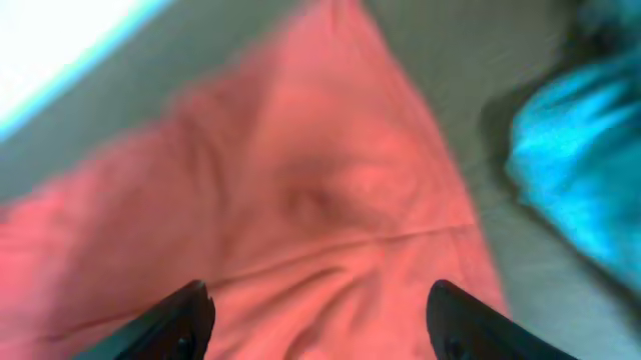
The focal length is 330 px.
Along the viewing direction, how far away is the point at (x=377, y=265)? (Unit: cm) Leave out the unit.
19

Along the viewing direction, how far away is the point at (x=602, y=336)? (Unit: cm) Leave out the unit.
15

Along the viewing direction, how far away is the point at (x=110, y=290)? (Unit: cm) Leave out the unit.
27

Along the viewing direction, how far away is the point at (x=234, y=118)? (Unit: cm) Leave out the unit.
25

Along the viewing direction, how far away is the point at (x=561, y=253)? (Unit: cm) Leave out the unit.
16

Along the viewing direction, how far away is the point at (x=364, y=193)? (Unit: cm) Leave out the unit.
20

